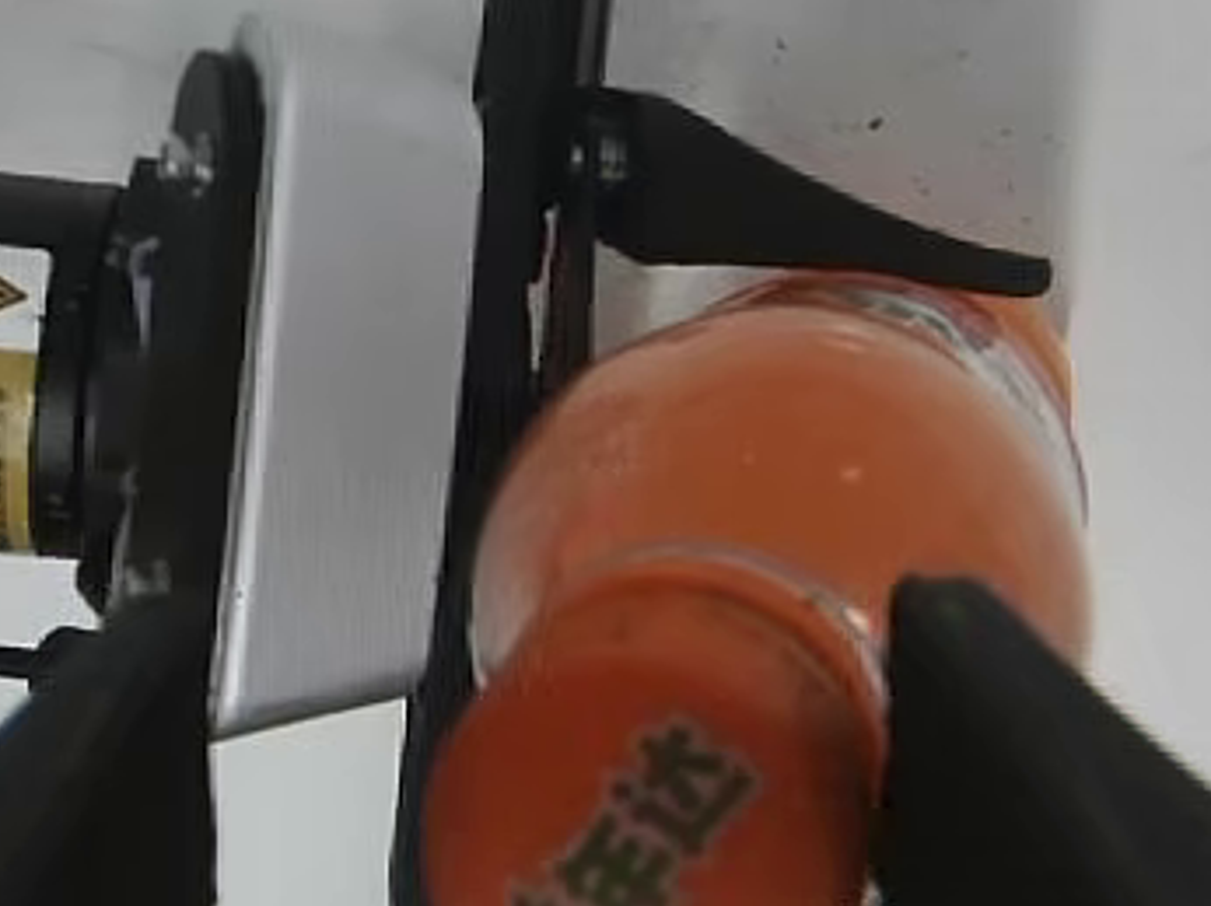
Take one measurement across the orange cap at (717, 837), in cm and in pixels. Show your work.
Physical size ≈ 2.9 cm
Edge pixels: (458, 722), (858, 900)
Apparent size = √((858 − 458)² + (900 − 722)²) = 438 px
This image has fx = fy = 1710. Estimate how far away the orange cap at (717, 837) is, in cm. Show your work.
Distance = focal length × physical size ÷ apparent size = 1710 × 2.9 ÷ 438 = 11.3 cm
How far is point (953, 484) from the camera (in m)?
0.152
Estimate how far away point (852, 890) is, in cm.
11.2
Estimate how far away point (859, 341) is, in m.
0.168
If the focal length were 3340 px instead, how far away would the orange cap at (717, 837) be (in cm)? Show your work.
Distance = focal length × physical size ÷ apparent size = 3340 × 2.9 ÷ 438 = 22.1 cm
